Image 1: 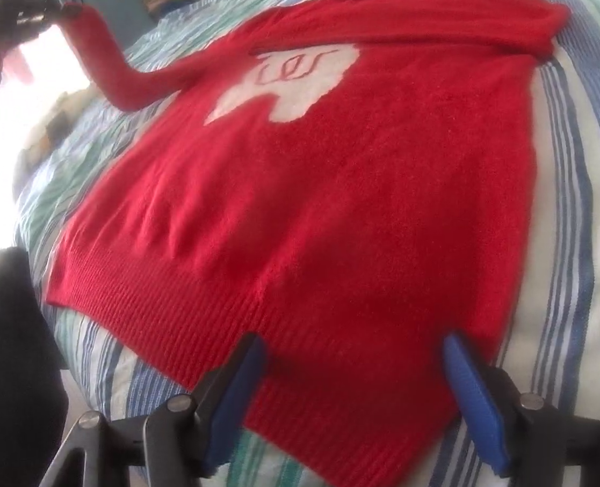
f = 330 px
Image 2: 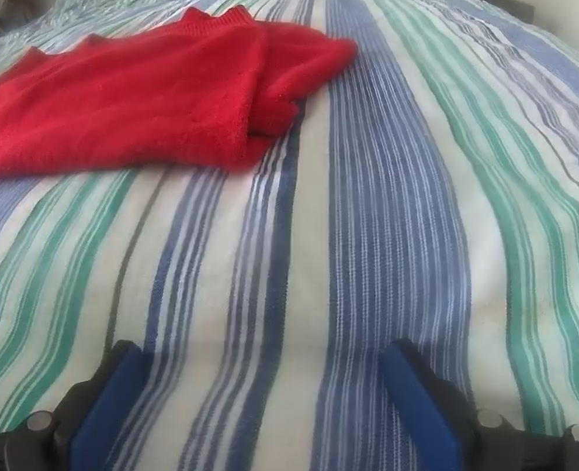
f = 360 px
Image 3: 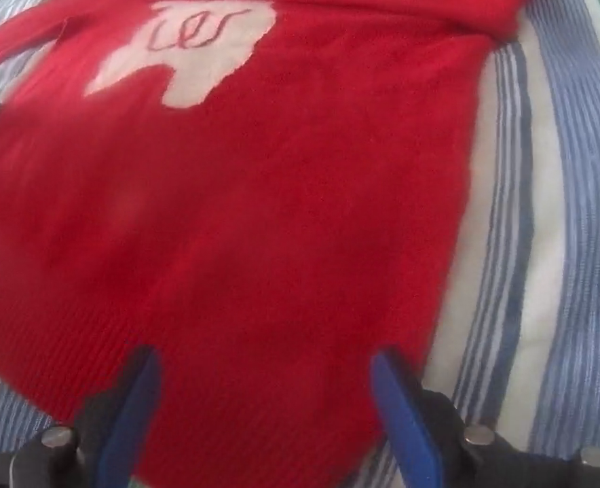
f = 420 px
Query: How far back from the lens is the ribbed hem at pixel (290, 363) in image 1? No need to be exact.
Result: Looks like 113mm.
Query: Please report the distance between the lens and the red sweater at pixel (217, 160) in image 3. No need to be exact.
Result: Roughly 172mm.
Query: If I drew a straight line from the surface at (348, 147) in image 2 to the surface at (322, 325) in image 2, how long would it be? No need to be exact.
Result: Close to 87mm.
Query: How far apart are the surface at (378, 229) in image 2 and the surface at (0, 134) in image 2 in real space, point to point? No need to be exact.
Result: approx 238mm
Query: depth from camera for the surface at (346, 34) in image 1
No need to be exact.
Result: Maybe 246mm.
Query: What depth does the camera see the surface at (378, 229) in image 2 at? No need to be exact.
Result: Maybe 115mm.
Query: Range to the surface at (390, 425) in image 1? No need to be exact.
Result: About 90mm from the camera.
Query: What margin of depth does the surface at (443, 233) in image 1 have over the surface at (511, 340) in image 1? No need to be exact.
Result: Around 27mm, I think.
